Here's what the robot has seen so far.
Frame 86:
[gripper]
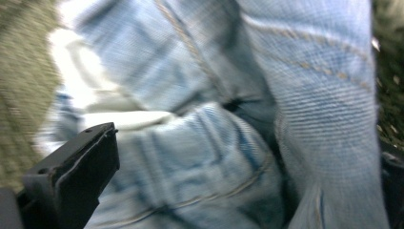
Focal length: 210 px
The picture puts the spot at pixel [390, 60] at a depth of 16.2 centimeters.
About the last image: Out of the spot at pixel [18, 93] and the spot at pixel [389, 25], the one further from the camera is the spot at pixel [18, 93].
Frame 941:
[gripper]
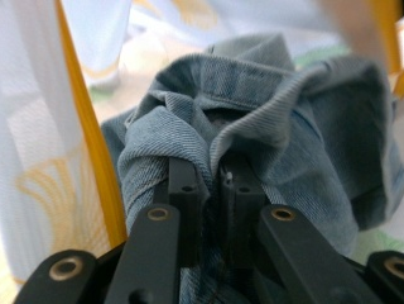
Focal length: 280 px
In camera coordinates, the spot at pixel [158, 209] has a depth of 7.2 centimeters.
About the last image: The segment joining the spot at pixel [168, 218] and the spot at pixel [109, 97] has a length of 35.8 centimeters.
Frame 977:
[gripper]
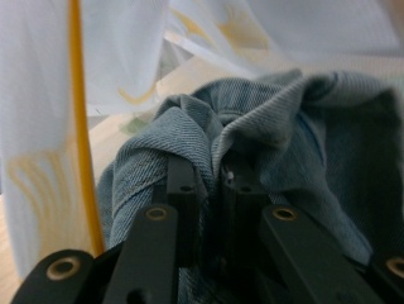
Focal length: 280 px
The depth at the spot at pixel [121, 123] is 44.6 centimeters.
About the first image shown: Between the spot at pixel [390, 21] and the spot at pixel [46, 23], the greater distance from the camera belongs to the spot at pixel [46, 23].
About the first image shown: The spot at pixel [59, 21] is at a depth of 22.9 centimeters.
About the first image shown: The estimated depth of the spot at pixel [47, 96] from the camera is 23.1 centimeters.
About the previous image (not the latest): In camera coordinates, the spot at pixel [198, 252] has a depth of 8.4 centimeters.
